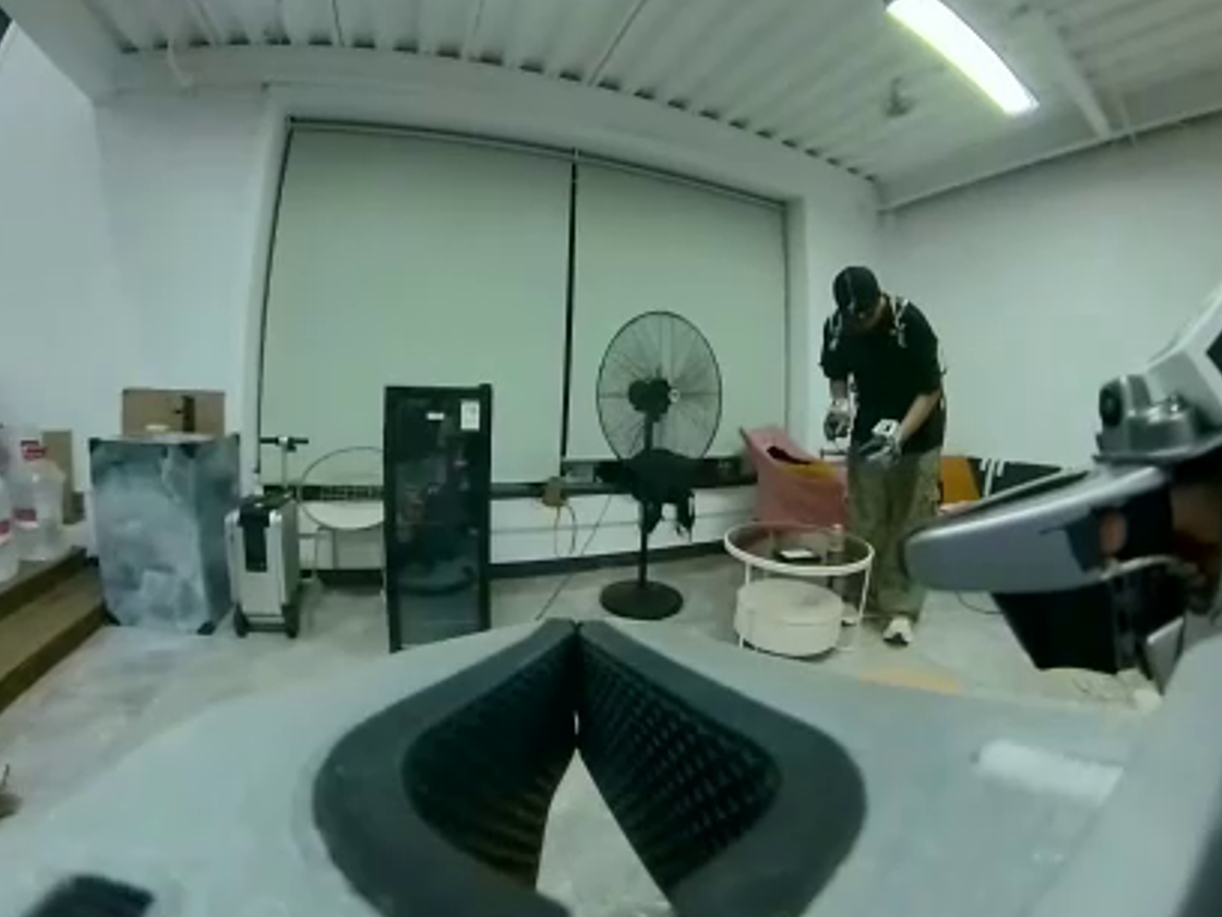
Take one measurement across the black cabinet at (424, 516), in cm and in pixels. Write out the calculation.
Physical size ≈ 38.9 cm
Edge pixels: (384, 516), (489, 517)
Apparent size = √((489 - 384)² + (517 - 516)²) = 105 px
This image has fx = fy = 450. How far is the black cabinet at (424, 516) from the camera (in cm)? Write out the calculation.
Distance from the camera = focal length · physical size / apparent size = 450 · 38.9 / 105 = 166.7 cm
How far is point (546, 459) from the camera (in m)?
2.844
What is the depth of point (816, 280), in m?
3.279
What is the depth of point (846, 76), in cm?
217.8
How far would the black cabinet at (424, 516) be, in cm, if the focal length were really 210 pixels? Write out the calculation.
Distance from the camera = focal length · physical size / apparent size = 210 · 38.9 / 105 = 77.8 cm
